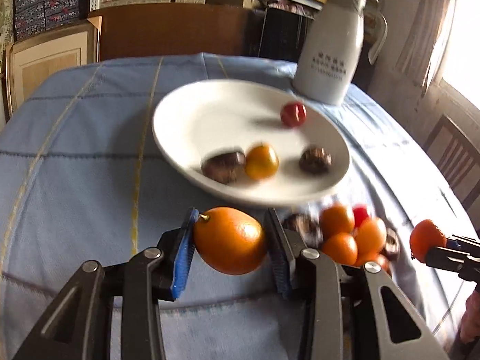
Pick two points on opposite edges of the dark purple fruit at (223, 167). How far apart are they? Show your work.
True span ≈ 2.9 cm
Edge pixels: (220, 153), (228, 183)
Span in the image = √((228 - 220)² + (183 - 153)²) = 31 px
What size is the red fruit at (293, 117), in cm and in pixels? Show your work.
True span ≈ 3.7 cm
Edge pixels: (291, 102), (295, 126)
Span in the image = √((295 - 291)² + (126 - 102)²) = 24 px
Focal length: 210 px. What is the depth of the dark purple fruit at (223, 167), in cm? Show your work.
Distance = focal length × true span / span in the image = 210 × 2.9 / 31 = 19.6 cm
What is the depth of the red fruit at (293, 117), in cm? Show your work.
Distance = focal length × true span / span in the image = 210 × 3.7 / 24 = 32.4 cm
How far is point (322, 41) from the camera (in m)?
0.374
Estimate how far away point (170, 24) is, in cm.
89.2
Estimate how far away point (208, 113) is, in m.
0.308
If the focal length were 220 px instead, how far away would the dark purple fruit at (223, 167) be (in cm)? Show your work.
Distance = focal length × true span / span in the image = 220 × 2.9 / 31 = 20.6 cm
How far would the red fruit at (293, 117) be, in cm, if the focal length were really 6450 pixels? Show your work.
Distance = focal length × true span / span in the image = 6450 × 3.7 / 24 = 994.4 cm
